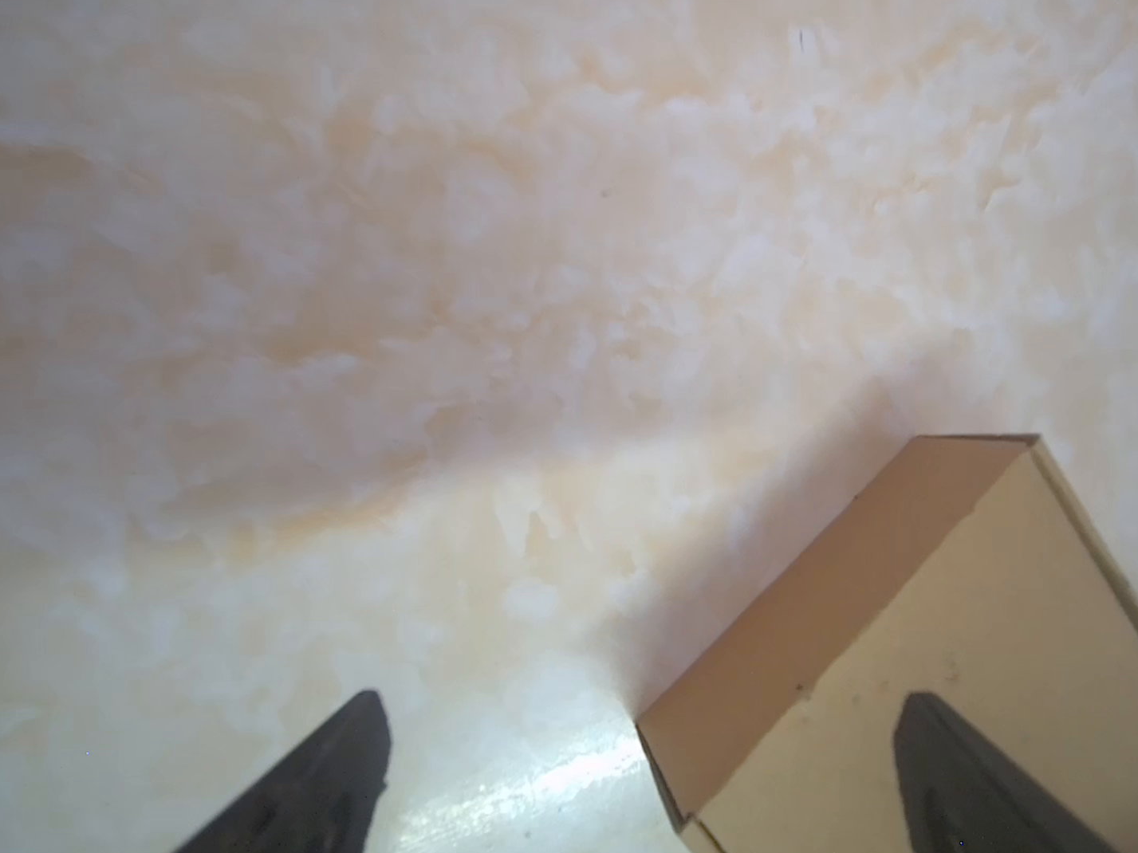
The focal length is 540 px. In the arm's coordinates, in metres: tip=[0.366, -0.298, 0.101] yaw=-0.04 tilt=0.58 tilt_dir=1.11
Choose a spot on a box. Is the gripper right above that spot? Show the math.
Box: at (960, 592)
Spot straight below the gripper: (564, 596)
Error right in the image ≈ 0.112 m
Error up in the image ≈ 0.006 m
Image right, in the arm's axes = (cos(yaw), sin(yaw)) = (cos(-0.04), sin(-0.04)) = (0.999, -0.040)
Image up, in the arm's axes = (-sin(yaw), cos(yaw)) = (0.040, 0.999)
Move = error right * image right + error up * image up = 0.112 * (0.999, -0.040) + 0.006 * (0.040, 0.999) = (0.112, 0.002) m
New position = tip + move = (0.366, -0.298) + (0.112, 0.002) = (0.478, -0.296) m
Length of the move = sqrt(0.112^2 + 0.002^2) = 0.112 m
Lined up (within 0.02 m)? 0.112 >= 0.02, so no
